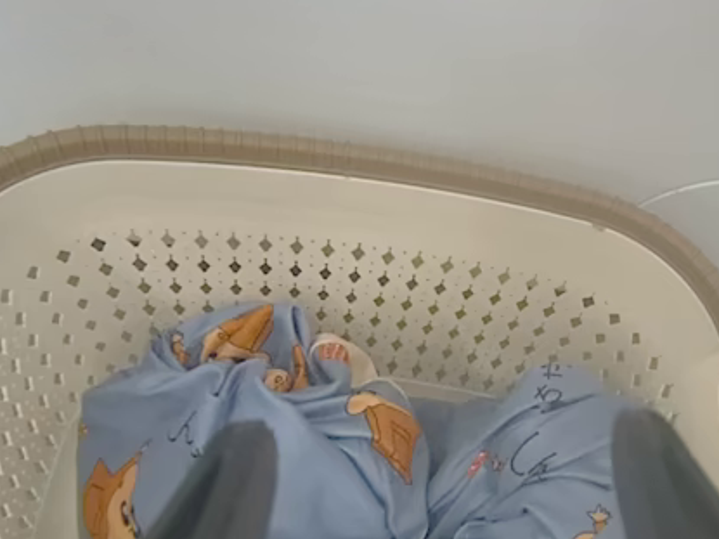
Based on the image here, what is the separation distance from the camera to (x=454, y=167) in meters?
0.322

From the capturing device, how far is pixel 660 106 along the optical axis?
0.305 m

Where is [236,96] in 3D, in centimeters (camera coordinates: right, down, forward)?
(-4.3, -6.1, 31.5)

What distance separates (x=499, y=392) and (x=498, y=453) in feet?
0.312

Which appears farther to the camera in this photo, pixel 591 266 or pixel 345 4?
pixel 591 266

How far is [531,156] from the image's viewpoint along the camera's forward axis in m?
0.335

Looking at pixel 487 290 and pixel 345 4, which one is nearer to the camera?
pixel 345 4

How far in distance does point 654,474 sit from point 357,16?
0.716ft

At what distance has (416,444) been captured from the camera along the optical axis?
0.325 meters

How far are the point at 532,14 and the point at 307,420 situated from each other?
15.3 centimetres

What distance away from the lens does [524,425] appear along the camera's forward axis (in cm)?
29.5

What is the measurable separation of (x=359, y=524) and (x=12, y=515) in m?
0.125

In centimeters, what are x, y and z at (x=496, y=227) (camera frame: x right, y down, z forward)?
(5.3, -1.6, 33.1)

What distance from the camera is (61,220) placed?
31.4 centimetres

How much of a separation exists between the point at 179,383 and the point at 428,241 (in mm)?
108

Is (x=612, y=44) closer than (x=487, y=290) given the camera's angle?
Yes

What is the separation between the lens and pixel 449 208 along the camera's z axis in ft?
1.078

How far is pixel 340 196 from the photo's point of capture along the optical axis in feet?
1.073

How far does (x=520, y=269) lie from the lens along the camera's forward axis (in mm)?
345

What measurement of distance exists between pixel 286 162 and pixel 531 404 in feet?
0.406

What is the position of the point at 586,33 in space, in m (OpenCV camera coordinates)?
(0.075, -0.078, 0.278)
